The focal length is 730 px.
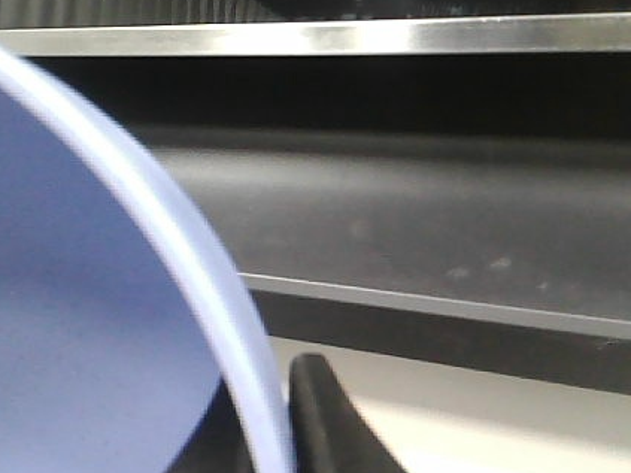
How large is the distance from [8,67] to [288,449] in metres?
0.06

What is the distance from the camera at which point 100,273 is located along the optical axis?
13.4 centimetres

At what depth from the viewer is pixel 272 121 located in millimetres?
375

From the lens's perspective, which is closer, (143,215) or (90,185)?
(143,215)

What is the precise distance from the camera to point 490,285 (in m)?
0.32

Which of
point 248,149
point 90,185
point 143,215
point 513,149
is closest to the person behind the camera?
point 143,215

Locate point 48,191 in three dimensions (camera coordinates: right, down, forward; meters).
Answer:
(-0.047, -0.008, 0.127)

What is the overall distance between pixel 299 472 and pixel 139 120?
342 millimetres

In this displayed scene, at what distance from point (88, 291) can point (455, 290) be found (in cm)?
21.7

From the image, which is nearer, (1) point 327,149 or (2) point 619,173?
(2) point 619,173

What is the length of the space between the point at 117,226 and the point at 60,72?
0.28 m

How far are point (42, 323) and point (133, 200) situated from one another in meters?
0.07

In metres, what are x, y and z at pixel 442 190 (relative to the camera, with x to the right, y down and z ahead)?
(0.060, -0.022, 0.349)

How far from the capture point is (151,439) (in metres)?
0.14

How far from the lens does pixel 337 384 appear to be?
3.98 inches

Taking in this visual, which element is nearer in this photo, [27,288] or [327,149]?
[27,288]

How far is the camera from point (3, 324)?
142 millimetres

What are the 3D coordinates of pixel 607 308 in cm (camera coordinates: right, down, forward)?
(11.9, 2.9, 30.7)

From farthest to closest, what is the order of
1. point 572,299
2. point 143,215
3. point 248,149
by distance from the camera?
point 248,149, point 572,299, point 143,215

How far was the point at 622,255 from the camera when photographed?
0.32m

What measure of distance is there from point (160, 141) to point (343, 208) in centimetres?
11.8

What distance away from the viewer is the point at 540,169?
0.34 meters

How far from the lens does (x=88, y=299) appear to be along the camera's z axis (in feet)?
0.45
